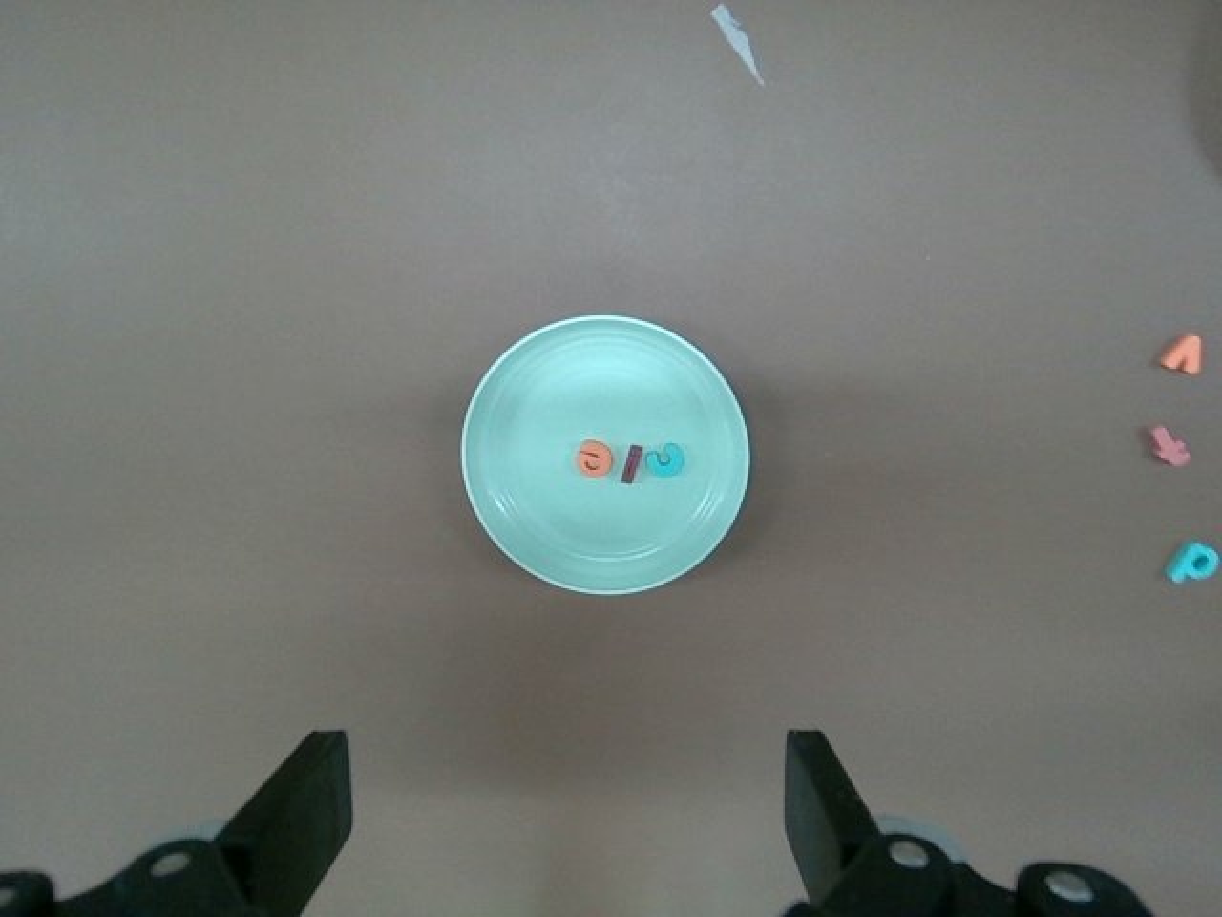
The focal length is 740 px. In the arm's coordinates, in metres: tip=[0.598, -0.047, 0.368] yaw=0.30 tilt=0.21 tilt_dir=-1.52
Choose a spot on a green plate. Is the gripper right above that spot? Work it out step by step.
Green plate: at (617, 381)
Going straight down, the gripper lands at: (628, 405)
Offset right in the picture ~ -0.008 m
Offset up in the picture ~ 0.017 m
Picture right, in the arm's axes = (cos(yaw), sin(yaw)) = (cos(0.30), sin(0.30)) = (0.955, 0.296)
Picture up, in the arm's axes = (-sin(yaw), cos(yaw)) = (-0.296, 0.955)
Move = offset right * picture right + offset up * picture up = -0.008 * (0.955, 0.296) + 0.017 * (-0.296, 0.955) = (-0.013, 0.014) m
Target = tip + move = (0.598, -0.047) + (-0.013, 0.014) = (0.585, -0.033) m
Length of the move = sqrt((-0.013)**2 + 0.014**2) = 0.019 m
Lined up (within 0.02 m)? 0.019 < 0.02, so yes
